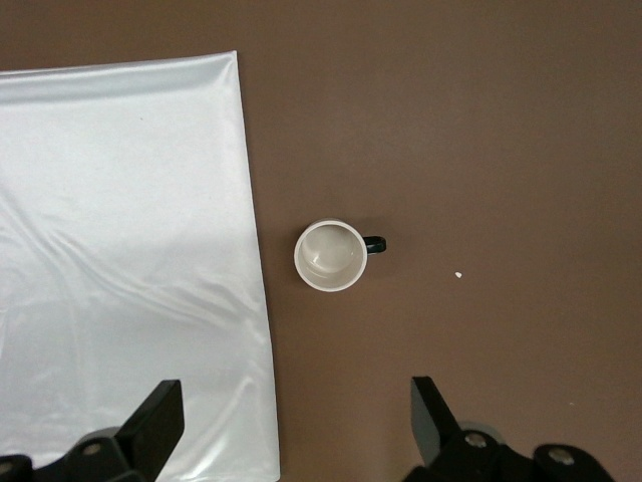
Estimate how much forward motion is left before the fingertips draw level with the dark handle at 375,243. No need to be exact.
38 cm
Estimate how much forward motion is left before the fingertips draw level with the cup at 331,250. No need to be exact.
42 cm
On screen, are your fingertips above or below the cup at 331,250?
below
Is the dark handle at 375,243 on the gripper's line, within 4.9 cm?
no
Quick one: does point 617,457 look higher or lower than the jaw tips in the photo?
lower
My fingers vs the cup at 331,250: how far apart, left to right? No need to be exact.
right 3 cm
